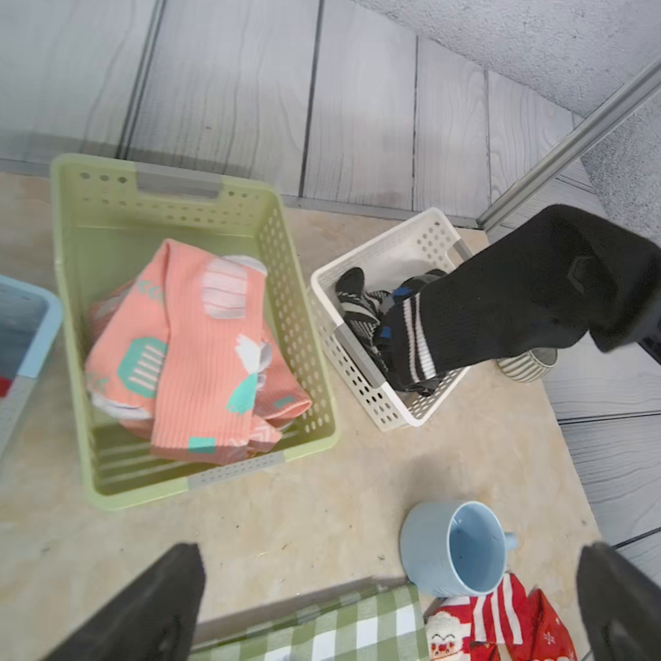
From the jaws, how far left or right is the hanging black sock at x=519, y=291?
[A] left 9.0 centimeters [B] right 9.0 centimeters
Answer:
[B] right 9.0 centimeters
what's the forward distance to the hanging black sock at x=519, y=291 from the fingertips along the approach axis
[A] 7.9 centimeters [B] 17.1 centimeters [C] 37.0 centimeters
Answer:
[B] 17.1 centimeters
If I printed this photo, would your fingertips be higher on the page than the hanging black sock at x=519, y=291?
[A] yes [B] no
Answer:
[B] no
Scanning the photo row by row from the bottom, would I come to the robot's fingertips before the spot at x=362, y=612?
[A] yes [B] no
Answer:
[B] no
